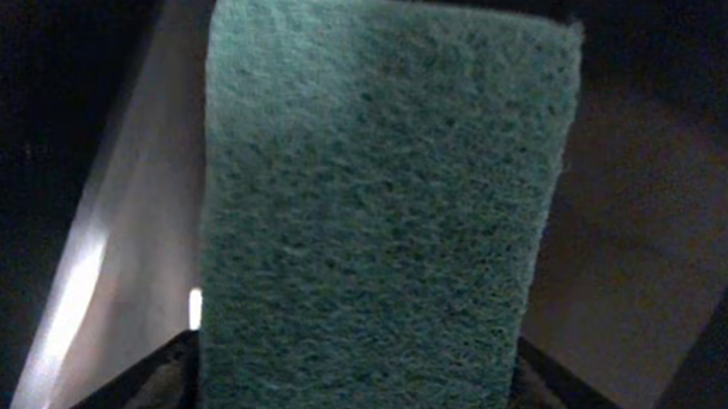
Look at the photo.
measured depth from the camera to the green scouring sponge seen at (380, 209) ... 7.7 cm
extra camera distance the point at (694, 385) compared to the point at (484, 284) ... 4.0 cm
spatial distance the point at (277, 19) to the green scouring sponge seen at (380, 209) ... 3.5 cm
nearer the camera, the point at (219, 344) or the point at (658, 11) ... The point at (219, 344)
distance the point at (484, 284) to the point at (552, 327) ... 4.8 cm
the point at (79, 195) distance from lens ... 10.4 cm
